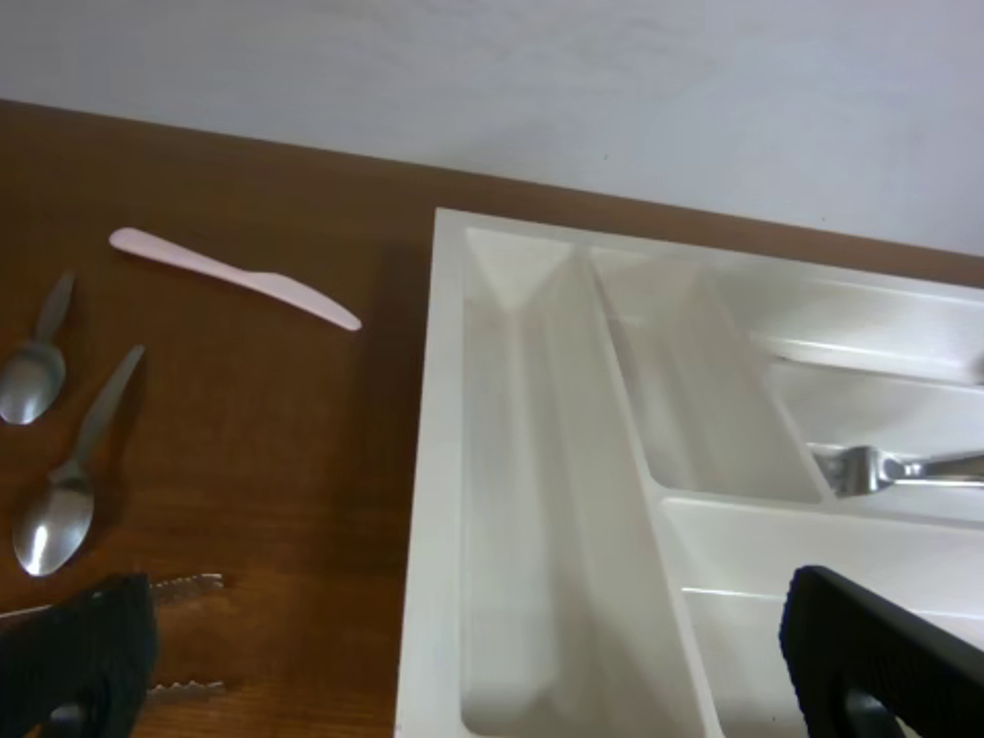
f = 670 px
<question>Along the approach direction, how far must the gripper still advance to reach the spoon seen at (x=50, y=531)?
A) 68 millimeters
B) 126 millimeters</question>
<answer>B) 126 millimeters</answer>
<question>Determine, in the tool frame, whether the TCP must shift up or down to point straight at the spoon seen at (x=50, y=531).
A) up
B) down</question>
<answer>B) down</answer>
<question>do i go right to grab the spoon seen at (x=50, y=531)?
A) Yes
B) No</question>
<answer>B) No</answer>
